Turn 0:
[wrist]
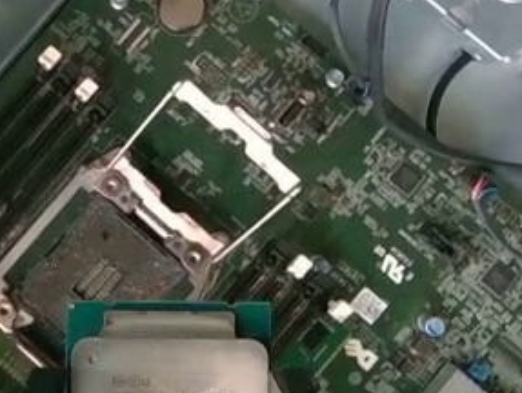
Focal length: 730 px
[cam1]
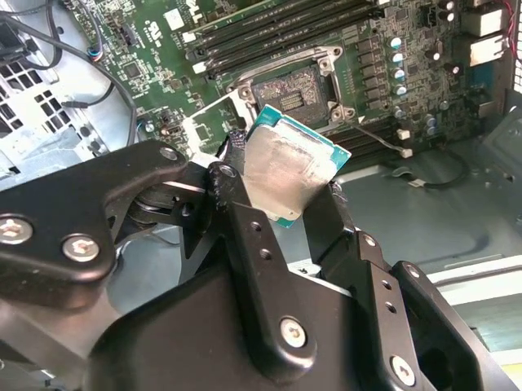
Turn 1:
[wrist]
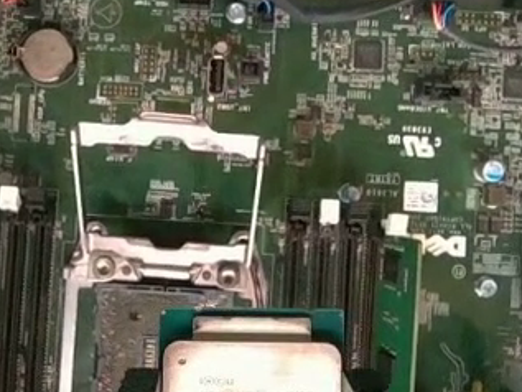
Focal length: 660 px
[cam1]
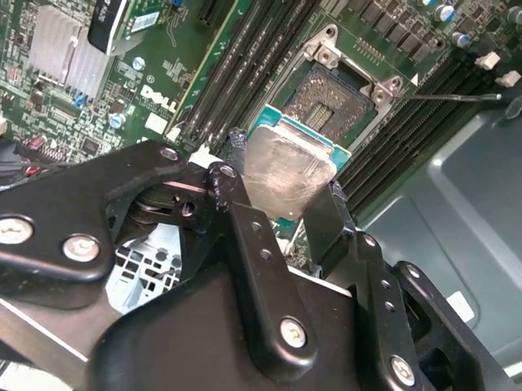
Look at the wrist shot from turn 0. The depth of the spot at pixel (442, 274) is 0.335 metres.
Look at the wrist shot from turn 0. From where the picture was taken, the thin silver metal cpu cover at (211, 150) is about 0.316 metres away.
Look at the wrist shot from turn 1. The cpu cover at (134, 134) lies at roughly 0.243 metres from the camera.
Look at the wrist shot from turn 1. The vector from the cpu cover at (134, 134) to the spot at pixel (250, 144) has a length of 0.044 metres.
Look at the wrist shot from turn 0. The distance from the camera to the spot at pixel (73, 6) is 0.304 metres.
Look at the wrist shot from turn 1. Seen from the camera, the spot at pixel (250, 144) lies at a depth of 0.247 metres.
